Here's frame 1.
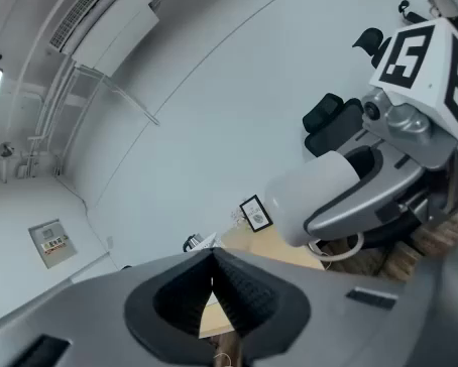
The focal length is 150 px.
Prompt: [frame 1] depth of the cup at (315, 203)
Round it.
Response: 5 inches.

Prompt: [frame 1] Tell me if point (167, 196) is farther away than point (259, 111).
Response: Yes.

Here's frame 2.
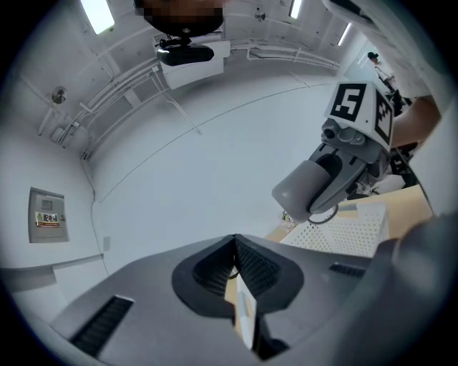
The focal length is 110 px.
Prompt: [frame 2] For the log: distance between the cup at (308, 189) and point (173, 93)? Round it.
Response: 81 inches.

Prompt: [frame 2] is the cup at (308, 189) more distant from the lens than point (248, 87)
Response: No.

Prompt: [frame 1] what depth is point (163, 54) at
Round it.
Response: 46 inches.

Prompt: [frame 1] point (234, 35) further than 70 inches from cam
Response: No.

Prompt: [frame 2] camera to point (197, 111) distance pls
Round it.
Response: 47 inches.

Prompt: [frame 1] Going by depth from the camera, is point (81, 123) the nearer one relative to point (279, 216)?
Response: No.

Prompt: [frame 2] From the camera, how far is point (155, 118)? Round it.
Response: 45 inches.

